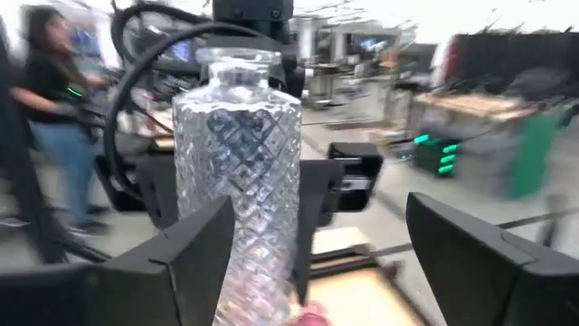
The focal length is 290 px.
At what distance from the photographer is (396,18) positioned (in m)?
4.213

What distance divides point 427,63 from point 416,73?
0.571 feet

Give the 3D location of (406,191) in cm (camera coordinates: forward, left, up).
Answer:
(310.8, -125.2, -32.0)

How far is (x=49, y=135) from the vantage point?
1.757 meters

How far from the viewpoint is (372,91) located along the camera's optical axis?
15.345ft

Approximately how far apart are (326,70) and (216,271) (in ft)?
16.774

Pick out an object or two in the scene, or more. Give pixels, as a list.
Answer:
- person (54, 128)

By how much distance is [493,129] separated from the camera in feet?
9.638

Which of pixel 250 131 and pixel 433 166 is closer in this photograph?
pixel 250 131

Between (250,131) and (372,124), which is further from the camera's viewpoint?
(372,124)

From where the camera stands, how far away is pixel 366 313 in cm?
66.7

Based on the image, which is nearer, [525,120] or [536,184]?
[525,120]

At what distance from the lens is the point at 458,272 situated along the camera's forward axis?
76 mm

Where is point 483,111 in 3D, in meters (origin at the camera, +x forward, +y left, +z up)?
(2.889, -1.935, 0.490)

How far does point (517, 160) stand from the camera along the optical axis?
2.892m

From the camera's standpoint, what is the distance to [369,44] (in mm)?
4552

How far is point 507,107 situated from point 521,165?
606mm

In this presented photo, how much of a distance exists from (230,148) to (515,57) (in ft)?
13.756
